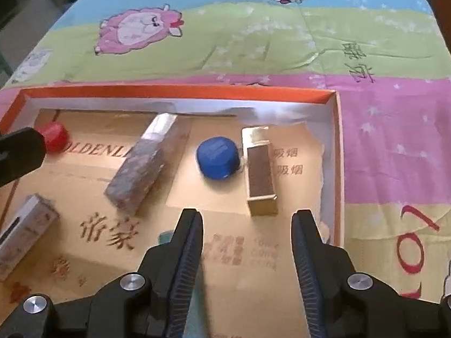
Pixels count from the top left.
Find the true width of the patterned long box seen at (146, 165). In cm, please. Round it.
3 cm
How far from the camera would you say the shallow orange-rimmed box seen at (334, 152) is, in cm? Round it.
Looks like 21 cm.
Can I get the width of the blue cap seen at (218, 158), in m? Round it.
roughly 0.03 m
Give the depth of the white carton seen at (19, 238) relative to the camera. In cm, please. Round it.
Estimated at 19 cm.
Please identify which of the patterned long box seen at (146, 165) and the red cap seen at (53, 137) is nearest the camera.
The nearer one is the patterned long box.
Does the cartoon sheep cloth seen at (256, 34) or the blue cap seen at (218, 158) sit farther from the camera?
The cartoon sheep cloth is further away.
